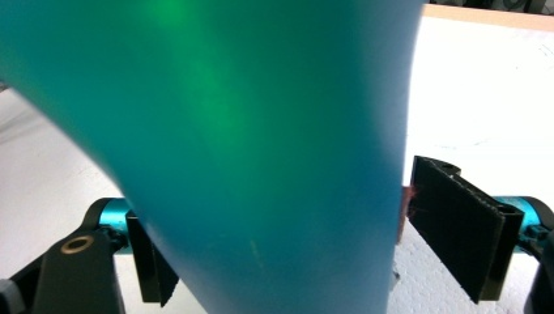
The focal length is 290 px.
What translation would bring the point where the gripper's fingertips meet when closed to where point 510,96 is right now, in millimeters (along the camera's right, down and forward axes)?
(175, -54, 109)

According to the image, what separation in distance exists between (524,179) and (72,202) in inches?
12.84

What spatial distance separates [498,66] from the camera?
0.250 meters

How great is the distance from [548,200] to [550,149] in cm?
4.3

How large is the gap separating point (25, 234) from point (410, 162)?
0.962 feet

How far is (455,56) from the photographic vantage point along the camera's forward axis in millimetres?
274

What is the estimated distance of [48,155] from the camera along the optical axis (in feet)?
0.972

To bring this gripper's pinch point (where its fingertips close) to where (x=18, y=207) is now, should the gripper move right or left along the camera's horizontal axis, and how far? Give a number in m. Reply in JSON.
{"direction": "left", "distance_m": 0.232}

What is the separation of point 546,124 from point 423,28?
0.616 feet

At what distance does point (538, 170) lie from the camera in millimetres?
171

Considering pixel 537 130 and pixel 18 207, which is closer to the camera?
pixel 537 130

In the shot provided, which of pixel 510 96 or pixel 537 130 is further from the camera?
pixel 510 96

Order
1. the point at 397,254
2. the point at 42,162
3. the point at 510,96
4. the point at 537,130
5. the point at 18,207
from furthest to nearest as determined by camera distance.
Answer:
1. the point at 42,162
2. the point at 18,207
3. the point at 510,96
4. the point at 537,130
5. the point at 397,254

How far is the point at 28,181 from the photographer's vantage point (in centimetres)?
27.1

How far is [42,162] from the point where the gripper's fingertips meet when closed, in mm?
304

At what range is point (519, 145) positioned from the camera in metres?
0.186

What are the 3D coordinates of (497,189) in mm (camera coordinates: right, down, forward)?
(132, 19, 168)

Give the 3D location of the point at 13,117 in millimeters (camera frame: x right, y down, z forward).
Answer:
(-361, -54, 388)

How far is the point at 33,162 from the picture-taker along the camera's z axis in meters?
0.292

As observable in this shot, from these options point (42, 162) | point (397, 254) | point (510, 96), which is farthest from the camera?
point (42, 162)

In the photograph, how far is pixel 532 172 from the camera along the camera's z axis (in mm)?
172

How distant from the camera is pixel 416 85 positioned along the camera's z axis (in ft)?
0.835

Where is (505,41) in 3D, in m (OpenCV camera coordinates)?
(0.223, -0.112, 0.275)

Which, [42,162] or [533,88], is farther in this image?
[42,162]

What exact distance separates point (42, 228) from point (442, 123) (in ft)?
1.050

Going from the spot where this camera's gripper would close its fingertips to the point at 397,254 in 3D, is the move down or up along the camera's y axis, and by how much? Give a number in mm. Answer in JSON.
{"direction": "down", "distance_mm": 47}

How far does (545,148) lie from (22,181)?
0.429 m
